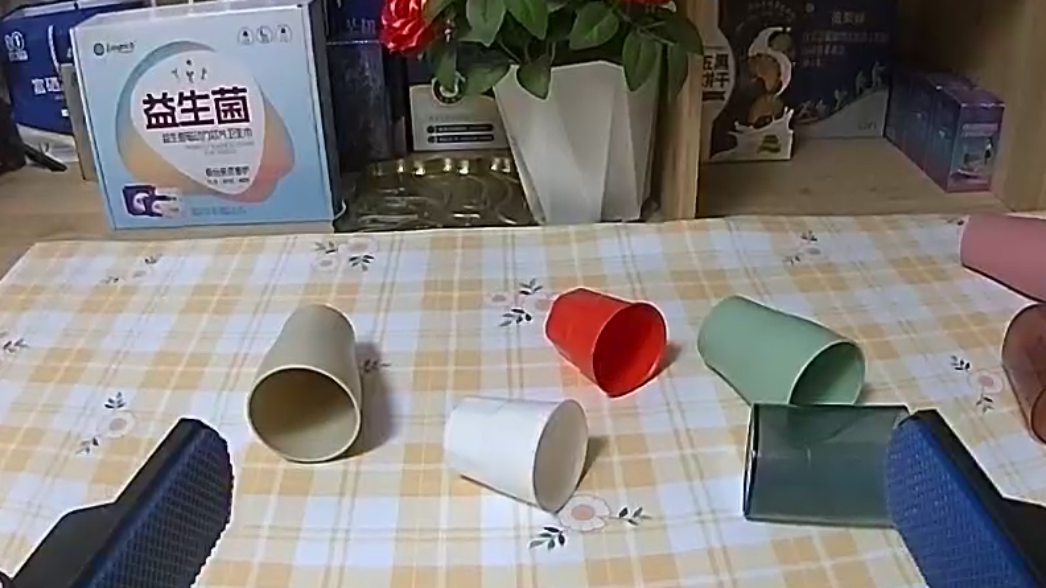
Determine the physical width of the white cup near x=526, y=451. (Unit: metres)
approx. 0.055m

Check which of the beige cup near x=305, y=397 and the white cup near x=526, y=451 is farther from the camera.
the beige cup

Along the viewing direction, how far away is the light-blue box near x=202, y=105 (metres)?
approx. 0.785m

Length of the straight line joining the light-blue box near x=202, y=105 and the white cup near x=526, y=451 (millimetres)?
approx. 553mm

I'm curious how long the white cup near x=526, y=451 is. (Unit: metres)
approx. 0.082m

